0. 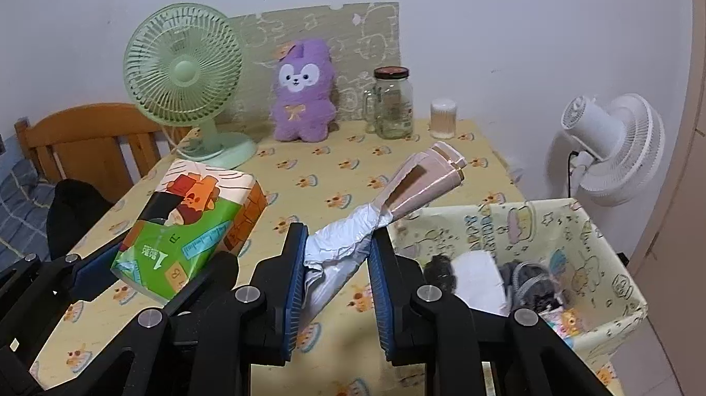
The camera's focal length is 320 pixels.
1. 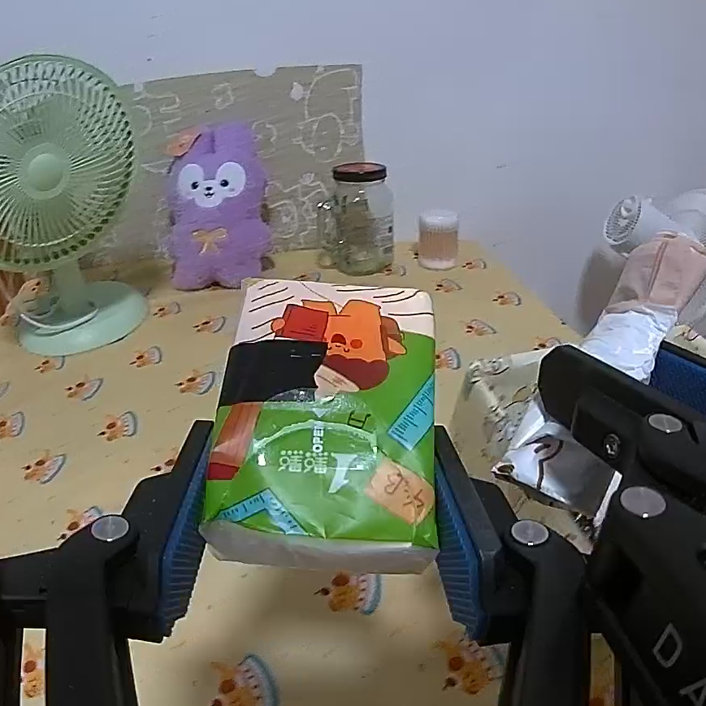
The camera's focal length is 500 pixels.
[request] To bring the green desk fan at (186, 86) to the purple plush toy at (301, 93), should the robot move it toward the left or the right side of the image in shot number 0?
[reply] Right
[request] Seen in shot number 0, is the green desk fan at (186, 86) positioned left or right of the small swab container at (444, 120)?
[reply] Left
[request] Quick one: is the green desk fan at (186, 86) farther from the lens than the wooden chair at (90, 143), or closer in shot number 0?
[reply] Closer
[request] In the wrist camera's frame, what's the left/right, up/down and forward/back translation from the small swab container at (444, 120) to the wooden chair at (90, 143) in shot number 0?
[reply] 1047 millimetres to the left, then 35 millimetres down, then 215 millimetres forward
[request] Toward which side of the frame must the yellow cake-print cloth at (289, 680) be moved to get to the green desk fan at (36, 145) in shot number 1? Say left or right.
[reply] Left
